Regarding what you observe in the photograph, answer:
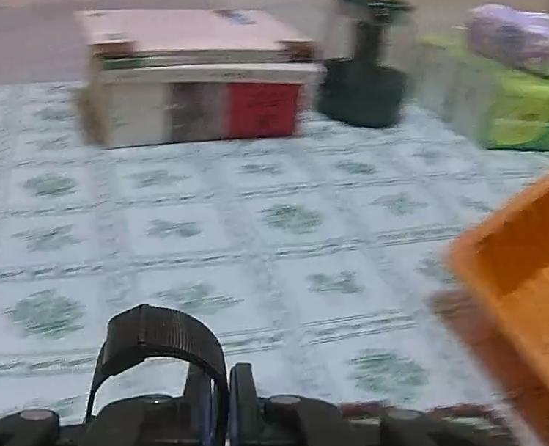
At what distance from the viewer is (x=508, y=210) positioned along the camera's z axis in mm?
363

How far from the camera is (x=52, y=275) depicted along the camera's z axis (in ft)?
1.12

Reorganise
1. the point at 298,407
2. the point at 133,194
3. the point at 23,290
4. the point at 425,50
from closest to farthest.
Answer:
the point at 298,407 < the point at 23,290 < the point at 133,194 < the point at 425,50

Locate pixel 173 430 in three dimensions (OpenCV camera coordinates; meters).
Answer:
(-0.018, 0.039, 0.096)

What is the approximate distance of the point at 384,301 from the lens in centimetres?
37.1

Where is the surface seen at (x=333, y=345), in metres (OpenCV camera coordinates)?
(0.037, 0.074, 0.329)

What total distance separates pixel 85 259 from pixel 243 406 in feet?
0.94

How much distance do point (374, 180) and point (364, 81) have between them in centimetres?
17.0

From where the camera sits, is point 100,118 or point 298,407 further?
point 100,118

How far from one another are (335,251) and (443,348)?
116 mm

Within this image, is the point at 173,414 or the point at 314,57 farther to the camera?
the point at 314,57

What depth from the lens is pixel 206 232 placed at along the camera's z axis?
41.3 cm

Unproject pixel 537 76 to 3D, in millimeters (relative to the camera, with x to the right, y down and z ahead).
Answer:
(363, -200, 670)

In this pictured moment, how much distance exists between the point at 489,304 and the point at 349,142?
0.31 m

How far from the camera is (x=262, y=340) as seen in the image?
1.058 ft

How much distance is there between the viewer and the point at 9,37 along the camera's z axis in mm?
831

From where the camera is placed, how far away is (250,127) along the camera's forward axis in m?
0.57

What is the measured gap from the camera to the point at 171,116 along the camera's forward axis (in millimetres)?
535

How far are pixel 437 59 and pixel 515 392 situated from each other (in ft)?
1.72

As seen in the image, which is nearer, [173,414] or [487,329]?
[173,414]

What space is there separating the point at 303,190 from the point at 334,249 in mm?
87

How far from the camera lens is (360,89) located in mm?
629

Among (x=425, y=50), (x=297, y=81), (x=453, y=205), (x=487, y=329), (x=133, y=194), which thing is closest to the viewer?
(x=487, y=329)
